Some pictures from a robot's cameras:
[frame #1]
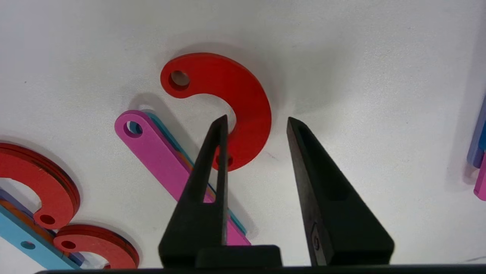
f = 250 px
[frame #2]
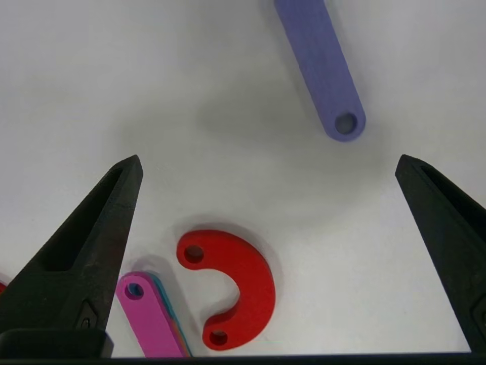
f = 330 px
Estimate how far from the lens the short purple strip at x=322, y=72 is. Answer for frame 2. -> 14 cm
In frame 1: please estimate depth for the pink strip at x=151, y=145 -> 13 cm
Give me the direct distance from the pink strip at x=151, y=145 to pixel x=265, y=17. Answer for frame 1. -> 9 cm
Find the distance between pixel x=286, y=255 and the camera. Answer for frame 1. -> 19 cm
